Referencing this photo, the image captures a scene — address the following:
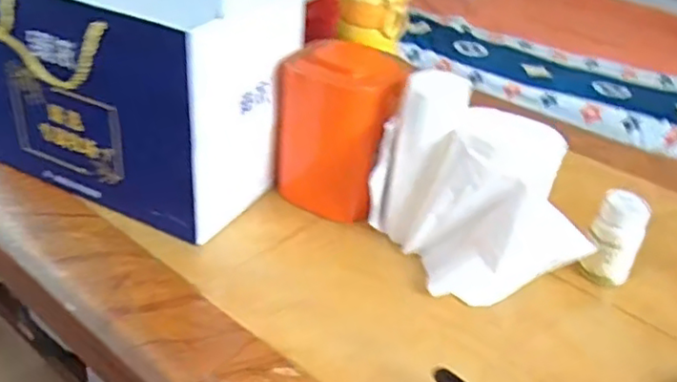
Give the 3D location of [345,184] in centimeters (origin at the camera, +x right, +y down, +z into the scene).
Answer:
(0.7, -0.6, 61.4)

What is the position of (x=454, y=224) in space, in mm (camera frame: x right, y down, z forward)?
(100, 29, 551)

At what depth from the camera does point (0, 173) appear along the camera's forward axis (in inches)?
25.99

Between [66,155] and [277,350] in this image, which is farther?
[66,155]

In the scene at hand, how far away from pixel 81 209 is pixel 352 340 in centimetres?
30.0

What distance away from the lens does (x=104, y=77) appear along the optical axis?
536 mm

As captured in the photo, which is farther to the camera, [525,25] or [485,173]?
[525,25]

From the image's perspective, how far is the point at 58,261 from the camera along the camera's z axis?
0.55 metres

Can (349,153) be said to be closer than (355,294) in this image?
No

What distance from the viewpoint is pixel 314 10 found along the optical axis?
2.369 ft

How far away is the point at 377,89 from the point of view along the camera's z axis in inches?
22.54

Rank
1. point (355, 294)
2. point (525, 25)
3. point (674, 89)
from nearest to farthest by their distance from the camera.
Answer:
point (355, 294)
point (674, 89)
point (525, 25)

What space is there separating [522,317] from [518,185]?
11.4 cm

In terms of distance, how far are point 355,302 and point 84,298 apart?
0.719 feet

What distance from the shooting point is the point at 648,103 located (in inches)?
45.36

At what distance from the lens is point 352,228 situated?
2.019ft

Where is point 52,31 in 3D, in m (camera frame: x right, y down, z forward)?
(-0.238, -0.132, 0.531)

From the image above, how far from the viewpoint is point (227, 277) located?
55.2 cm

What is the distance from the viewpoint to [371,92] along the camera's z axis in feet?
1.87

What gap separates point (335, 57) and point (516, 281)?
0.25 m

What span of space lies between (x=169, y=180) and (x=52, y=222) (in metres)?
0.14

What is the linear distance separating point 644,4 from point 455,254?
1.22m

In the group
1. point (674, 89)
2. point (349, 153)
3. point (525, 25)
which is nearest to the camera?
point (349, 153)
